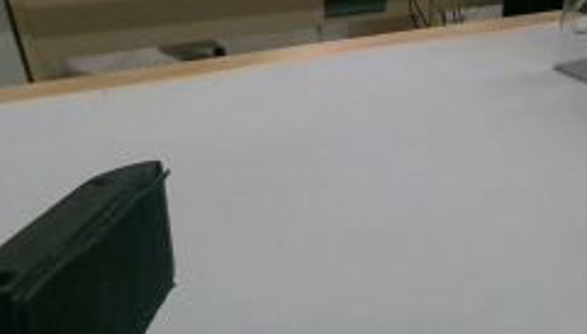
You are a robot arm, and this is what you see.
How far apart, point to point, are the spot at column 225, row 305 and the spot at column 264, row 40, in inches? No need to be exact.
56 inches
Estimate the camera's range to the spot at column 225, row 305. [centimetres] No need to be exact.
22 centimetres
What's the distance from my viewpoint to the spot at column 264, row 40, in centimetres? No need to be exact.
158 centimetres
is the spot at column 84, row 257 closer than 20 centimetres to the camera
yes
